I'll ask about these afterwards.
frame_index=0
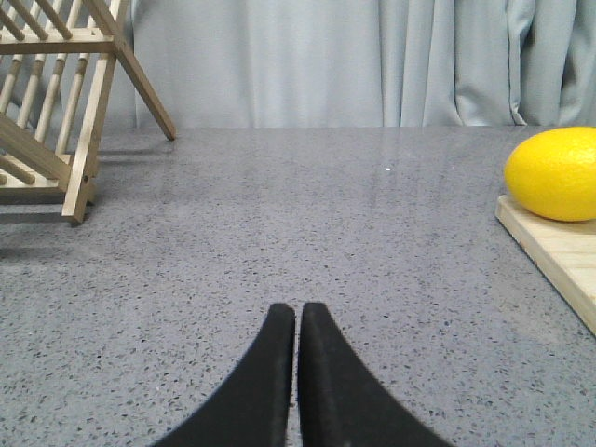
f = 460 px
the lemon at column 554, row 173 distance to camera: 307mm
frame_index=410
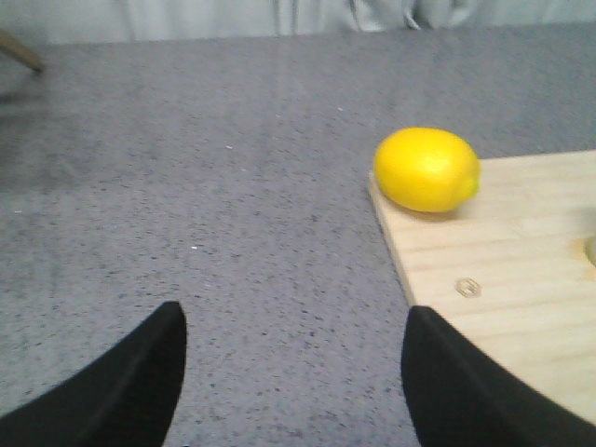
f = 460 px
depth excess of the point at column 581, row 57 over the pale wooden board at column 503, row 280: 280mm
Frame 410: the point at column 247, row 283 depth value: 352mm
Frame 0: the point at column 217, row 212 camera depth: 407mm
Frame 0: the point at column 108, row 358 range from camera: 238mm
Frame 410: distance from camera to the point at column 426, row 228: 369mm
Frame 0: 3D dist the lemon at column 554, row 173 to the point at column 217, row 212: 263mm
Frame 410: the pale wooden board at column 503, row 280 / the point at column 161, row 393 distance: 299mm
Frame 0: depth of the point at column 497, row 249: 336mm
